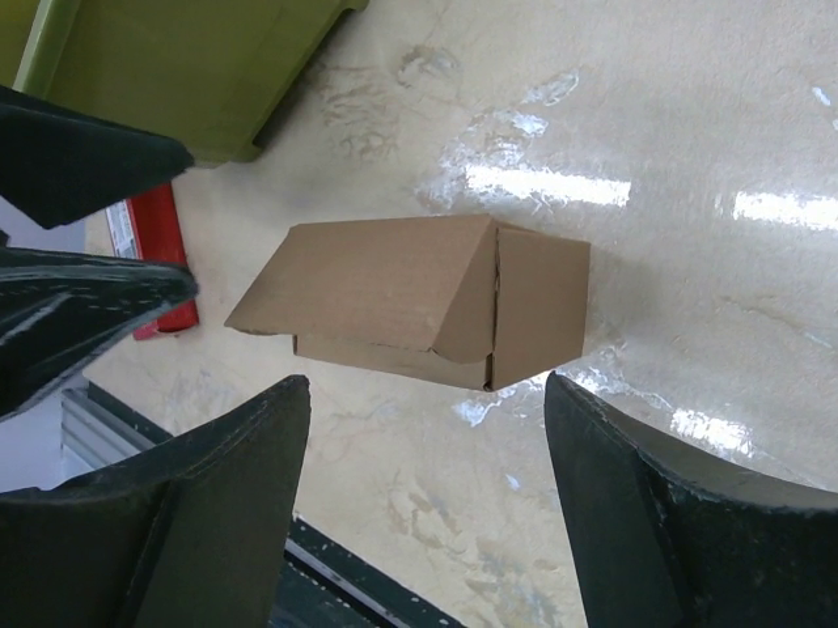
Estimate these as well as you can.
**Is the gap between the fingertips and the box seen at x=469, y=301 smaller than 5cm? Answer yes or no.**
Yes.

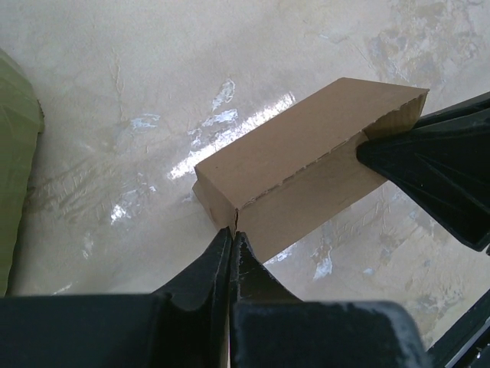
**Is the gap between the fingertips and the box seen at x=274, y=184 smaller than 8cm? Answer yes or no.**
Yes.

